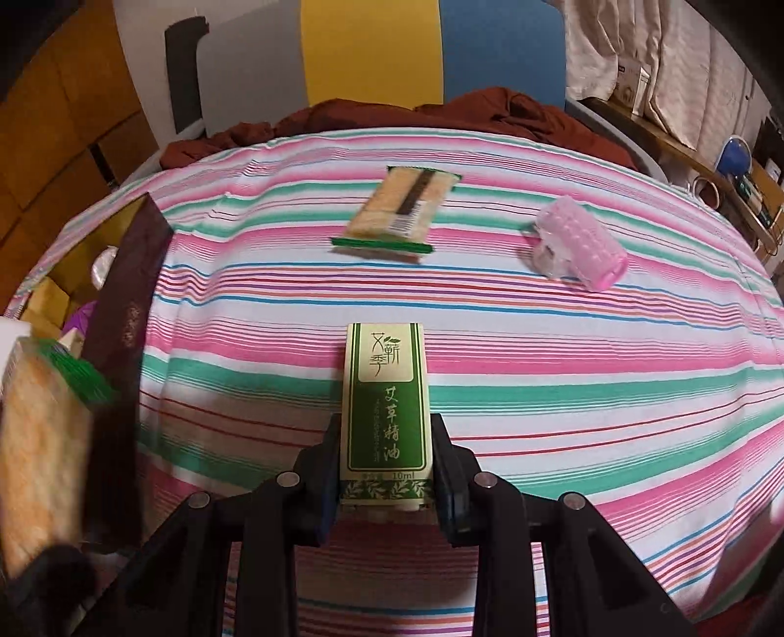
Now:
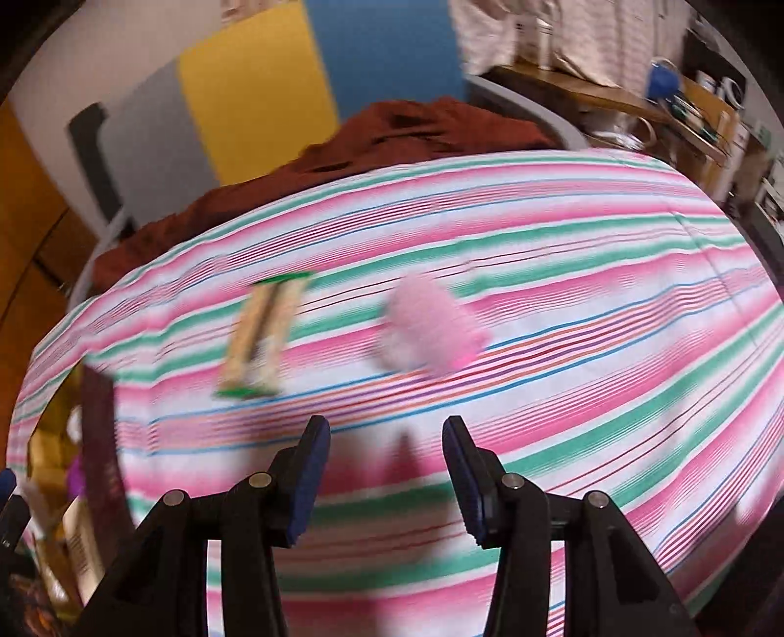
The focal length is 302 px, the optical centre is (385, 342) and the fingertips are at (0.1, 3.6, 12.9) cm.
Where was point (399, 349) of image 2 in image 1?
[547, 258]
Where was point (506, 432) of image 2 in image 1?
[633, 355]
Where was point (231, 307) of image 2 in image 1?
[355, 185]
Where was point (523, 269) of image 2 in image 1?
[633, 242]
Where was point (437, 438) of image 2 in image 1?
[584, 341]
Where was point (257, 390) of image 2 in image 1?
[400, 245]
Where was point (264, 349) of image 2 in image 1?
[420, 209]
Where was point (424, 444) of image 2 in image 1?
[573, 340]
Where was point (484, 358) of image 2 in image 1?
[615, 291]
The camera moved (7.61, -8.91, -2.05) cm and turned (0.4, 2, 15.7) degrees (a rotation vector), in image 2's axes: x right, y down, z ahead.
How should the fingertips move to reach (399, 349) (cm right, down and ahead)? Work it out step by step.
Match in image 1: (547, 258)
Lens distortion: too large to triangulate
Depth by eye: about 18.9 cm
Right of the camera = (x - centre x) * depth / focal length = (399 - 385) * 18.9 / 302 = 0.9 cm
Down from the camera = (y - centre y) * depth / focal length = (349 - 342) * 18.9 / 302 = 0.4 cm
From the fingertips = (right, down, depth) - fingertips = (0.9, 0.4, 18.9) - (0.1, 3.6, 12.9) = (0.8, -3.2, 6.0) cm
Between the fingers? no
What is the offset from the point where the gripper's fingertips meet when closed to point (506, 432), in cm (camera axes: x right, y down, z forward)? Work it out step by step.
Match in image 1: (633, 355)
Lens distortion: too large to triangulate
Depth by eye: about 16.7 cm
Right of the camera: about 7.4 cm
Down from the camera: about 5.5 cm
From the fingertips = (right, down, depth) - fingertips = (7.4, 5.5, 16.7) - (0.1, 3.6, 12.9) = (7.3, 1.9, 3.8) cm
Between the fingers? no
